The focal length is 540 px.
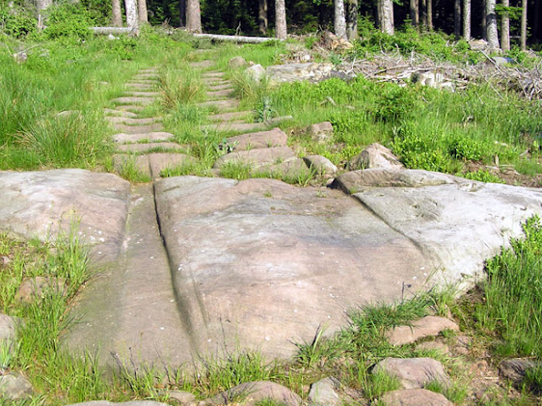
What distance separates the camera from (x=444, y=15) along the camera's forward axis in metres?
35.1

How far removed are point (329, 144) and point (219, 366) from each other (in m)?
4.22

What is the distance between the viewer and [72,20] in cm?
1440

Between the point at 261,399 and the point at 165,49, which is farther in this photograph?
the point at 165,49

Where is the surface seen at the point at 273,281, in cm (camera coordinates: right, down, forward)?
(1, 47, 320)

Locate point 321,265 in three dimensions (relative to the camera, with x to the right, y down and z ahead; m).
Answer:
(0.32, 0.40, 3.39)

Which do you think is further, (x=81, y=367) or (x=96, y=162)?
(x=96, y=162)

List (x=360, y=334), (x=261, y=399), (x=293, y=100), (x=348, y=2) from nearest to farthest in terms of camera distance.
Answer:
(x=261, y=399), (x=360, y=334), (x=293, y=100), (x=348, y=2)

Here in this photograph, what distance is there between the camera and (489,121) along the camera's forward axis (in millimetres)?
6845

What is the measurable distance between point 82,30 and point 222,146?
9883 millimetres

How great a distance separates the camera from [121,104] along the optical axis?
8.07 meters

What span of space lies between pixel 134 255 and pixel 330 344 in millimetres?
1576

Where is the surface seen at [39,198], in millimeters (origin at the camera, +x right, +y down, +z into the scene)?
(-1789, -37, 4114)

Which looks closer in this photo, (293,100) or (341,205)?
(341,205)

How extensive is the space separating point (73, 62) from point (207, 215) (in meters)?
7.55

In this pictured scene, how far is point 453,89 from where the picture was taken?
335 inches

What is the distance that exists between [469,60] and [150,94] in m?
5.90

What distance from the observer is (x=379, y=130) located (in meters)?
6.64

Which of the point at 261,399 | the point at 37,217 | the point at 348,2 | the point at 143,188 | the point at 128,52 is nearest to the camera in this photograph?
the point at 261,399

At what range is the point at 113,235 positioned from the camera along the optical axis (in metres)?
3.99

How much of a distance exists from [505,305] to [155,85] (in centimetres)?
730

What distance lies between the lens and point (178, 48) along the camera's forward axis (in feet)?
45.9

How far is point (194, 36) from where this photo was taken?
1617cm
